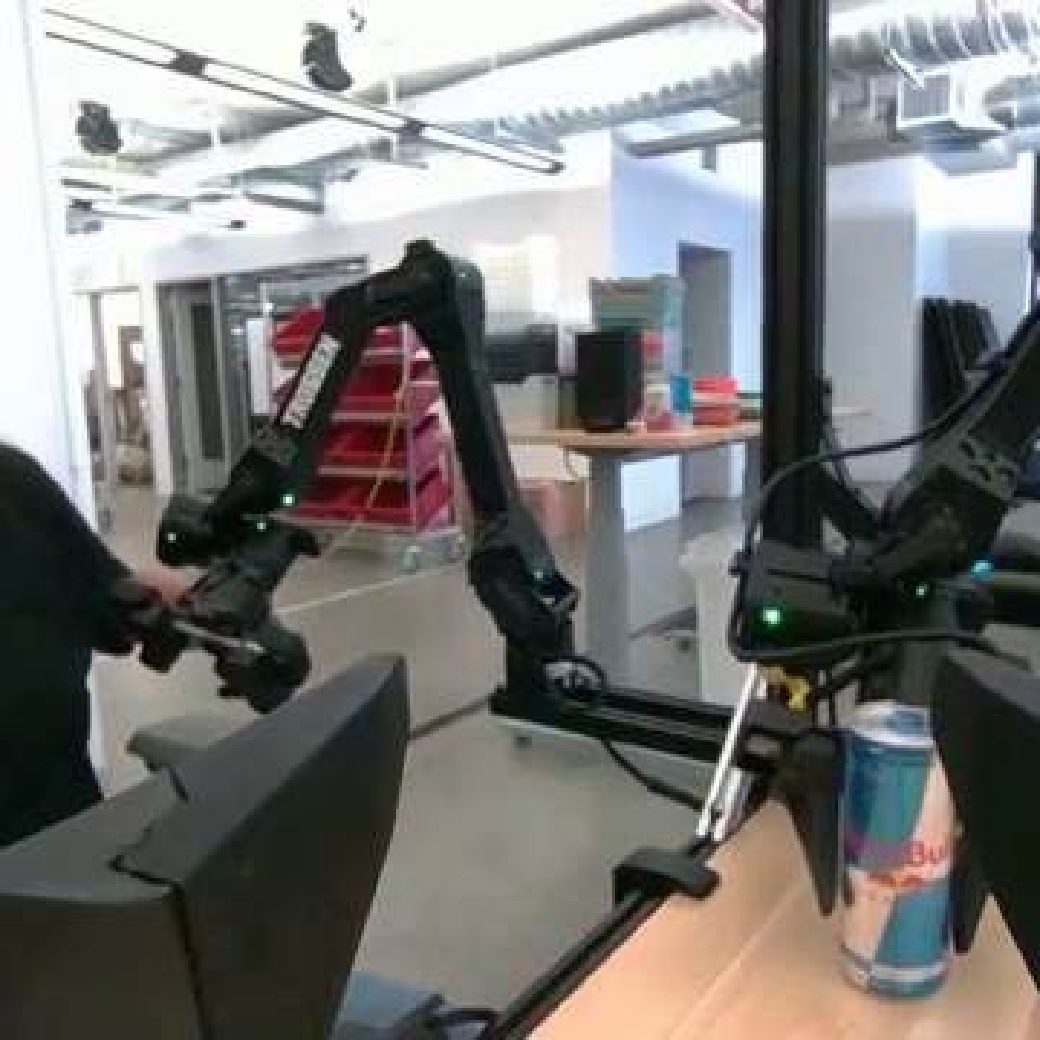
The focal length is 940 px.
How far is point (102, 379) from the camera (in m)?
4.919
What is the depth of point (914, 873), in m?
0.447
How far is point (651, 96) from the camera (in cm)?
467.4
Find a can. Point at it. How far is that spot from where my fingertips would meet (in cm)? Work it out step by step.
Where the fingertips would meet: at (684, 685), depth ≈ 10.9 cm
Can: at (899, 804), depth ≈ 44.4 cm
Forward = object depth - fingertip depth = 44.4 - 10.9 = 33.5 cm
Right of the fingertips ≈ 13.6 cm
Down from the fingertips ≈ 11.4 cm
Total distance = √(forward² + right² + down²) = √(33.5² + 13.6² + 11.4²) = 37.9 cm
